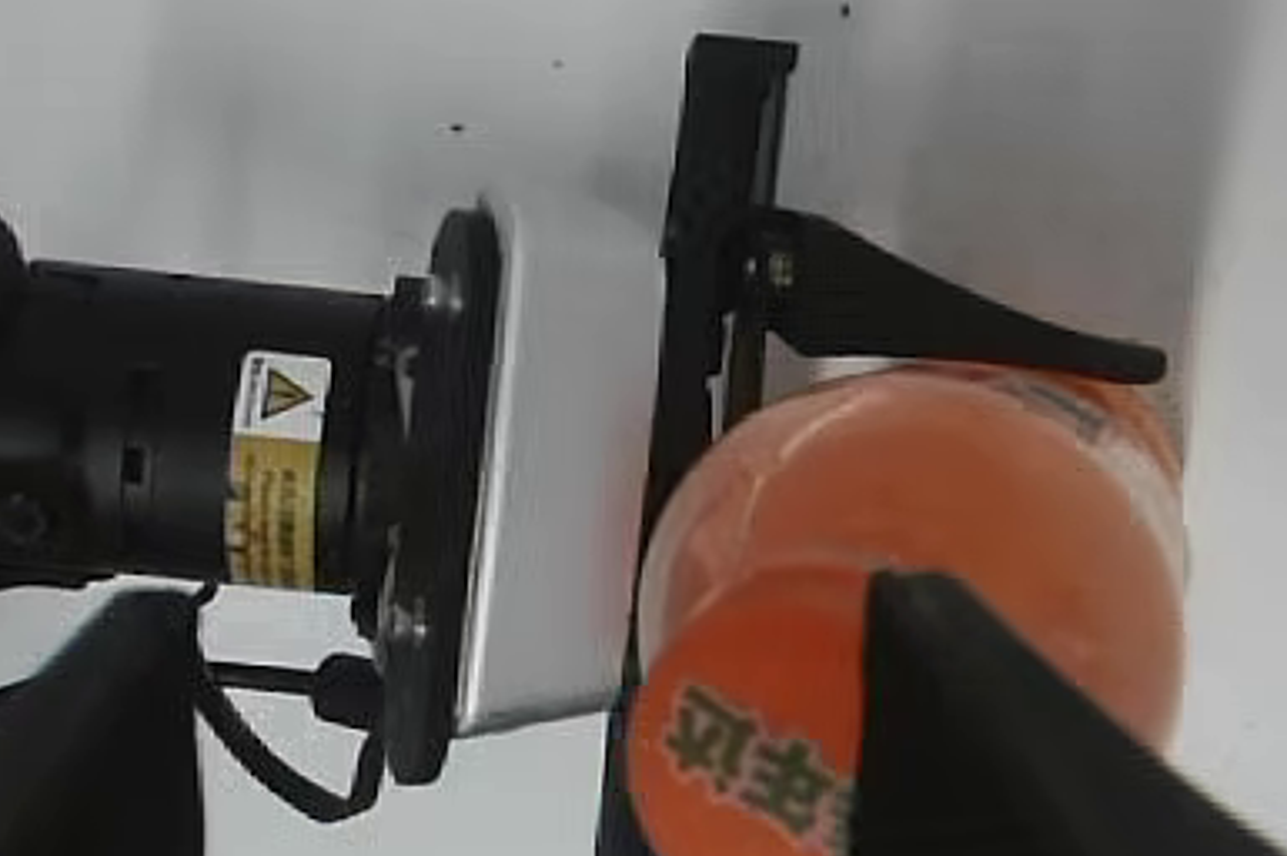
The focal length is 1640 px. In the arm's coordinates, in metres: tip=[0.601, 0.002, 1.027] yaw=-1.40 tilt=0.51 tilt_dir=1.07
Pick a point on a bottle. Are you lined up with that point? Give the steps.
Bottle: pixel (1014, 483)
Spot straight below the gripper: (720, 552)
Offset right in the picture ~ 0.026 m
Offset up in the picture ~ 0.006 m
Picture right, in the arm's axes = (cos(yaw), sin(yaw)) = (cos(-1.40), sin(-1.40)) = (0.170, -0.985)
Picture up, in the arm's axes = (-sin(yaw), cos(yaw)) = (0.985, 0.170)
Move = offset right * picture right + offset up * picture up = 0.026 * (0.170, -0.985) + 0.006 * (0.985, 0.170) = (0.010, -0.025) m
New position = tip + move = (0.601, 0.002) + (0.010, -0.025) = (0.611, -0.023) m
Length of the move = sqrt(0.010**2 + (-0.025)**2) = 0.027 m
Lined up (within 0.02 m)? 0.027 >= 0.02, so no
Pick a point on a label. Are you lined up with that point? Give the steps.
Label: pixel (279, 419)
Spot straight below the gripper: (720, 552)
Offset right in the picture ~ -0.095 m
Offset up in the picture ~ -0.003 m
Picture right, in the arm's axes = (cos(yaw), sin(yaw)) = (cos(-1.40), sin(-1.40)) = (0.170, -0.985)
Picture up, in the arm's axes = (-sin(yaw), cos(yaw)) = (0.985, 0.170)
Move = offset right * picture right + offset up * picture up = -0.095 * (0.170, -0.985) + (-0.003) * (0.985, 0.170) = (-0.019, 0.093) m
New position = tip + move = (0.601, 0.002) + (-0.019, 0.093) = (0.582, 0.095) m
Length of the move = sqrt((-0.019)**2 + 0.093**2) = 0.095 m
Lined up (within 0.02 m)? 0.095 >= 0.02, so no
